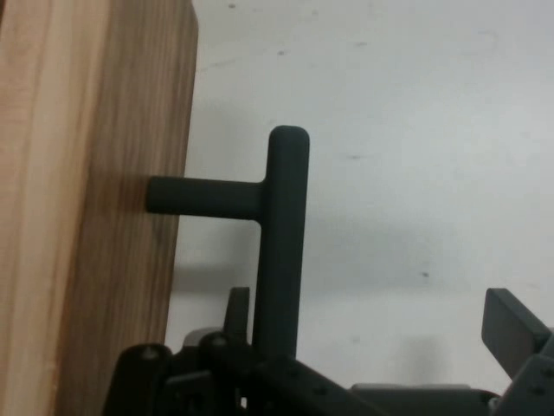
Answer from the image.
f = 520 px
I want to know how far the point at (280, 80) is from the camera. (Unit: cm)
26.7 cm.
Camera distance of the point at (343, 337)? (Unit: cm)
24.0 cm.
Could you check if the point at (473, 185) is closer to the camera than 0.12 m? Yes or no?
No.
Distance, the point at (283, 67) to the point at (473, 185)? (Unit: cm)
11.1 cm.
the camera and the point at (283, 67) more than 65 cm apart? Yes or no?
No.
